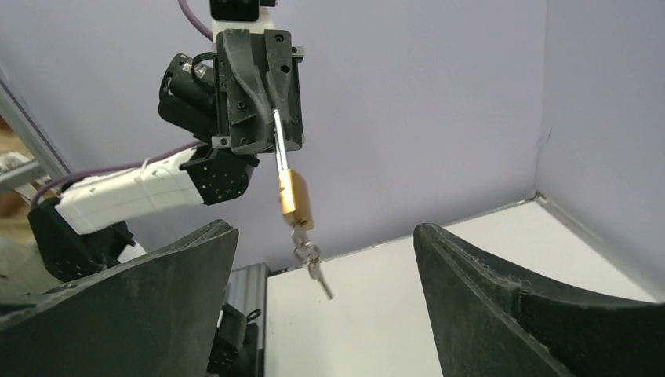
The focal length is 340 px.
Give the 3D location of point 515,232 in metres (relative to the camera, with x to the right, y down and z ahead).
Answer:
(0.425, 0.105, 0.768)

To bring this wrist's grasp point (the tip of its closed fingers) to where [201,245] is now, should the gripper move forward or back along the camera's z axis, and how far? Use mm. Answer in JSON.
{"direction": "back", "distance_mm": 39}

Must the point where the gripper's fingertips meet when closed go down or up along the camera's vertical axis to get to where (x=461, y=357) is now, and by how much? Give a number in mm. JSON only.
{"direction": "down", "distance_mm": 31}

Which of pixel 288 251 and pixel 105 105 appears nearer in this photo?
pixel 105 105

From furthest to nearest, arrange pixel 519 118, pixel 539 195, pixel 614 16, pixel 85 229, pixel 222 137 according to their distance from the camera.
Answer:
1. pixel 539 195
2. pixel 519 118
3. pixel 614 16
4. pixel 85 229
5. pixel 222 137

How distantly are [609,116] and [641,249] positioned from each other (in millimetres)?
250

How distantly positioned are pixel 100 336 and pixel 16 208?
1.63 m

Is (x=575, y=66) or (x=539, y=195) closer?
(x=575, y=66)

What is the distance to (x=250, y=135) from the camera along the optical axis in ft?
0.87

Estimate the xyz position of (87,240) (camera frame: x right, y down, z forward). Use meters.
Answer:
(-0.318, 0.071, 0.439)

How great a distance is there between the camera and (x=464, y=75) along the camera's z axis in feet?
2.32

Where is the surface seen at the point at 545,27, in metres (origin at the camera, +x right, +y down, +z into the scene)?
(0.440, -0.324, 0.682)

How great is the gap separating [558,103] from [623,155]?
0.572 ft

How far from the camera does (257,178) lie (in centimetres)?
76.4

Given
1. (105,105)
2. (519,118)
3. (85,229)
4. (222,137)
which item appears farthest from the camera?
(519,118)

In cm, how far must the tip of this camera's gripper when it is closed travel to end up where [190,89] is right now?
25.2

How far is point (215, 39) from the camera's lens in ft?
0.95

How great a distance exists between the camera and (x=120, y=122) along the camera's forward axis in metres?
0.66

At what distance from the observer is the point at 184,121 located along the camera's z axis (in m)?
0.35

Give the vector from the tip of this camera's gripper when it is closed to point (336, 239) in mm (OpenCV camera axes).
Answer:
(18, 117, 729)

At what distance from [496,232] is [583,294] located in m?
0.79

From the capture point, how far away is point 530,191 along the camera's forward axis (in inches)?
34.93

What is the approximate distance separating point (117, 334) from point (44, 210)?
44.9 centimetres

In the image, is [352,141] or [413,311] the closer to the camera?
[413,311]

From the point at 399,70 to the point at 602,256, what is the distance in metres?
0.55

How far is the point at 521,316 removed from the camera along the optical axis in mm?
68

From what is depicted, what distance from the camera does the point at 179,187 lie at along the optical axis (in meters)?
0.39
